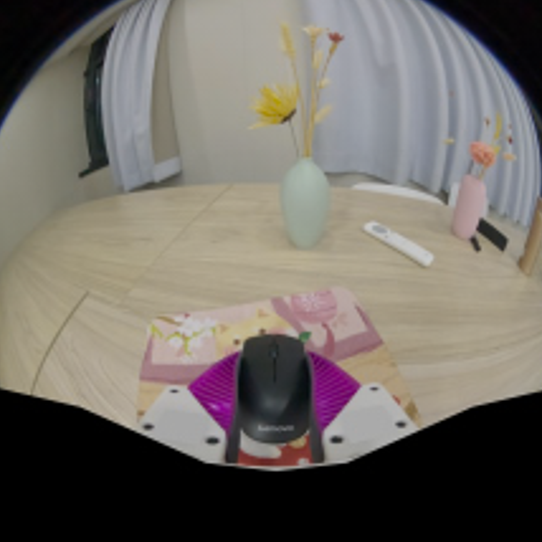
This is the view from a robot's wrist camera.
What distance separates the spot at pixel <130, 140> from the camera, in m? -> About 0.772 metres from the camera.
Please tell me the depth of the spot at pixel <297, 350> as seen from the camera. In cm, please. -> Somewhere near 13.9 centimetres.
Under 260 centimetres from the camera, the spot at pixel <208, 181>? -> Yes
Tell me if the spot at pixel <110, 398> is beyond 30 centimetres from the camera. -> No
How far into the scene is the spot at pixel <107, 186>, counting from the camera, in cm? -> It's about 119.3 centimetres away.
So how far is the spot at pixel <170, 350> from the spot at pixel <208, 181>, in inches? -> Roughly 40.5 inches.
